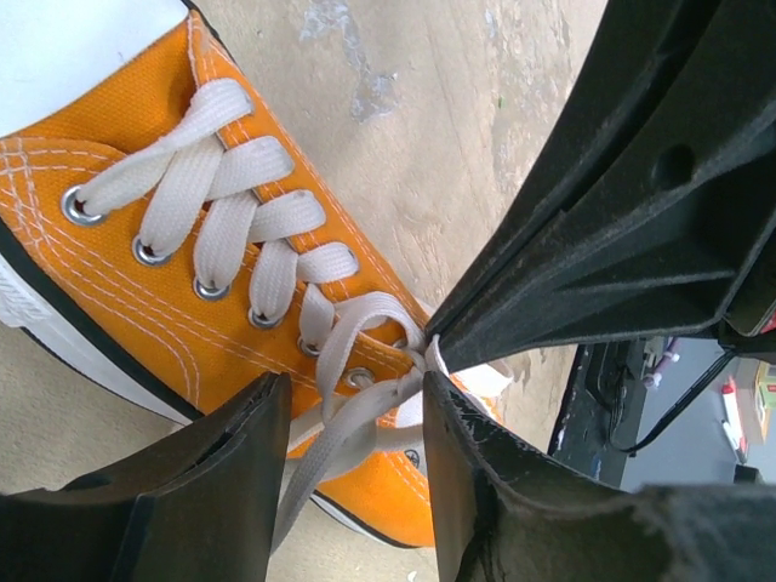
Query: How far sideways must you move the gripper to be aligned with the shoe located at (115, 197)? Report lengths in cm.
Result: 5.1 cm left
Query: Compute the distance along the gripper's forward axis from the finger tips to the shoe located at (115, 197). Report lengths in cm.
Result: 1.1 cm
